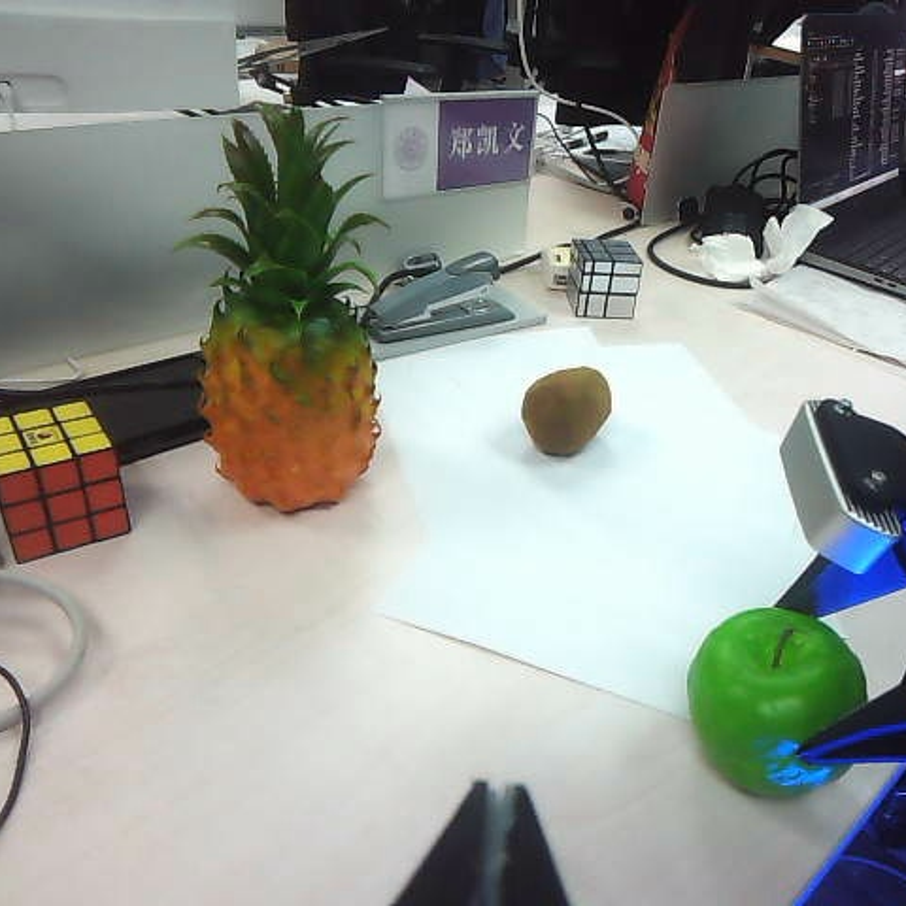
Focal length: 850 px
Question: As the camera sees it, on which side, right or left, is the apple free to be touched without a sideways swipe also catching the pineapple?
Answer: right

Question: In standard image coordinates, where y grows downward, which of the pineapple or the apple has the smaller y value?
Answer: the pineapple

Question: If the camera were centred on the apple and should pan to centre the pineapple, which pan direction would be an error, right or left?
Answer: right

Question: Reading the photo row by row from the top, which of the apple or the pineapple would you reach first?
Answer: the pineapple

